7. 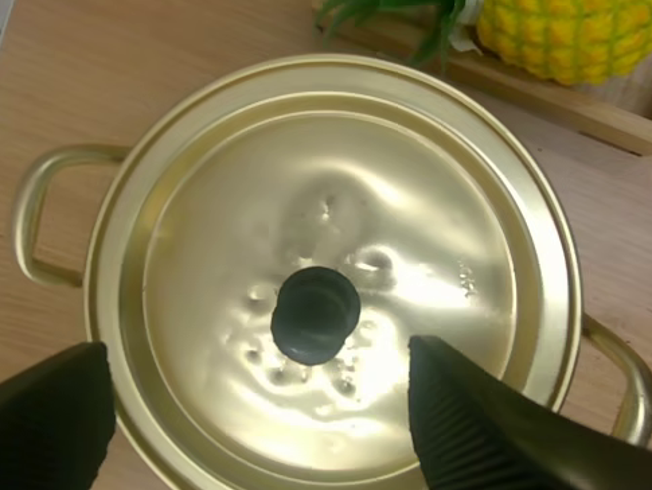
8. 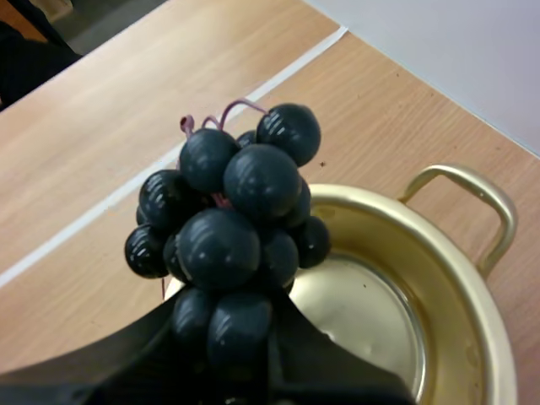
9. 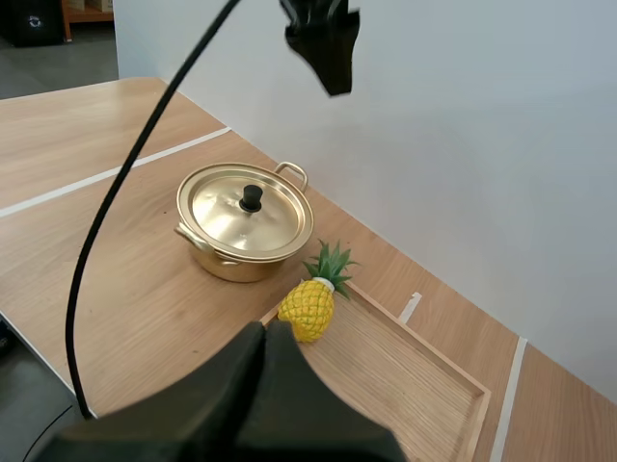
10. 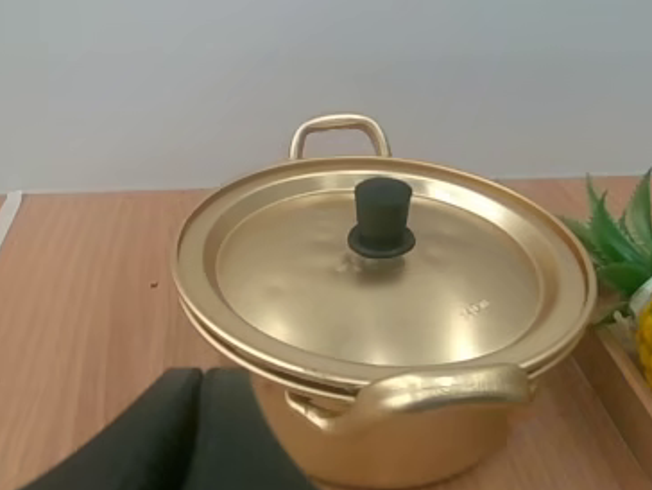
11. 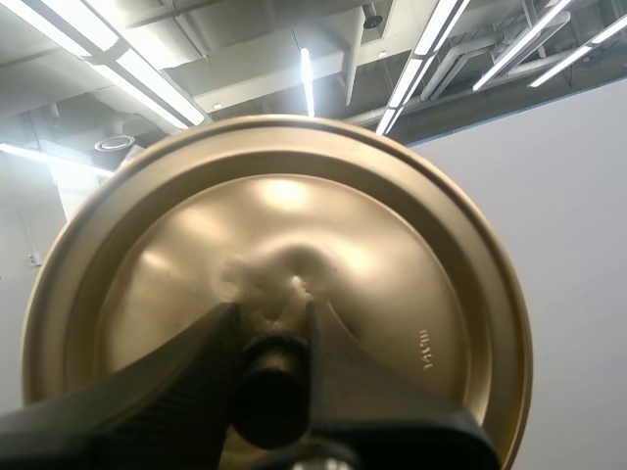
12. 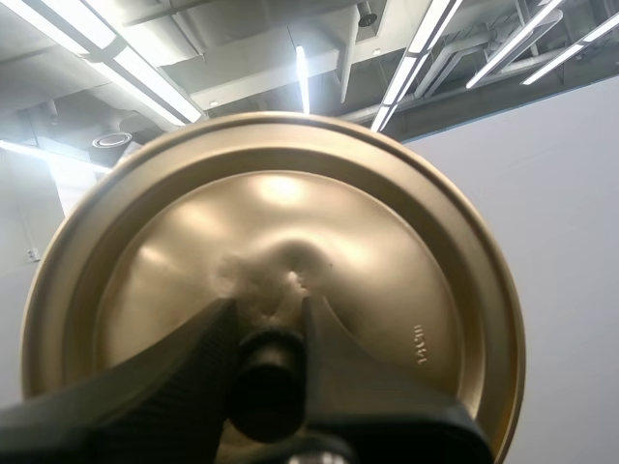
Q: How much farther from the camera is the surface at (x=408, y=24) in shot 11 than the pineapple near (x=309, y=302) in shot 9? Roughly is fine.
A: 203cm
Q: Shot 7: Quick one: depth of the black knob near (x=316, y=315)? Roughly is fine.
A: 15cm
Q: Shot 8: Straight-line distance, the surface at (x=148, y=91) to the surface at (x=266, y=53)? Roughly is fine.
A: 13cm
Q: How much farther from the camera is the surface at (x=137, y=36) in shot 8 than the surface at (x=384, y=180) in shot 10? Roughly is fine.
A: 11cm
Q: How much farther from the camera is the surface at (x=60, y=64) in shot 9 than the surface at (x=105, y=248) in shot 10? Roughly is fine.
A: 124cm
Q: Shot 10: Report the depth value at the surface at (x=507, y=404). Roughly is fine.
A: 21cm
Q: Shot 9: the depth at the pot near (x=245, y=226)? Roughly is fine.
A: 44cm
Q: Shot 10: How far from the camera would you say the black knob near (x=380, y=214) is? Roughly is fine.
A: 28cm
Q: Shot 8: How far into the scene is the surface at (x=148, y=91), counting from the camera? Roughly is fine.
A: 35cm
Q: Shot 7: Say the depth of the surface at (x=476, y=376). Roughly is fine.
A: 9cm
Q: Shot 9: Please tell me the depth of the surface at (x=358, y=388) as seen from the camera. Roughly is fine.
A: 41cm
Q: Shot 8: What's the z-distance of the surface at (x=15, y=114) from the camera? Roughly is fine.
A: 39cm
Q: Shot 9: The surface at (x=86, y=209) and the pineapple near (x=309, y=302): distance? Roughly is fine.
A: 31cm
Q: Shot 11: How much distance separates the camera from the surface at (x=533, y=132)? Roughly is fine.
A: 47cm
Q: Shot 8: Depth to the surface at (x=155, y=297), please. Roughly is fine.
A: 25cm
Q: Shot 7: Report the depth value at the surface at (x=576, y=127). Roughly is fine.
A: 23cm
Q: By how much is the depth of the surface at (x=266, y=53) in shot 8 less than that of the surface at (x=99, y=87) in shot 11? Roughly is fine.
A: 187cm
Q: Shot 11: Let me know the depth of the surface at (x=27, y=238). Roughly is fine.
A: 242cm
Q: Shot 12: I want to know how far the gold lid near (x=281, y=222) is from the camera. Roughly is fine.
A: 14cm
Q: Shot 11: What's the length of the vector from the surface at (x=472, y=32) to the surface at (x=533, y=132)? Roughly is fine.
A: 279cm
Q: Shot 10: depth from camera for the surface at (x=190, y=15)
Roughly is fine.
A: 42cm
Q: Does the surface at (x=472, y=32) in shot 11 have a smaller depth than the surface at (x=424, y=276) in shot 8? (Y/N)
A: N
